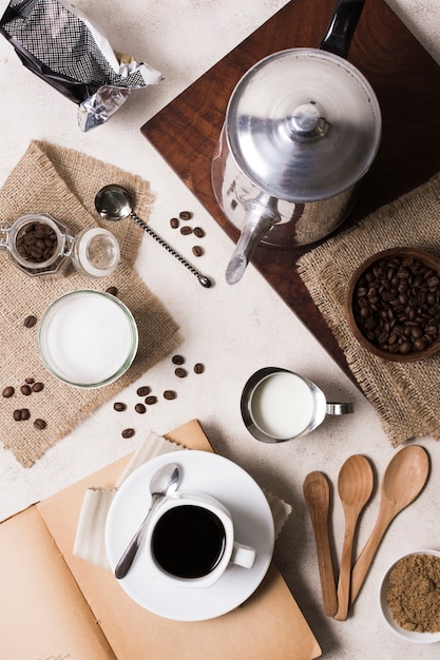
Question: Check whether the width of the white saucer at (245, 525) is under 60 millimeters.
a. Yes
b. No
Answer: b

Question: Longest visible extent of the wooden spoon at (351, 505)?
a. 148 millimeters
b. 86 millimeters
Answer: a

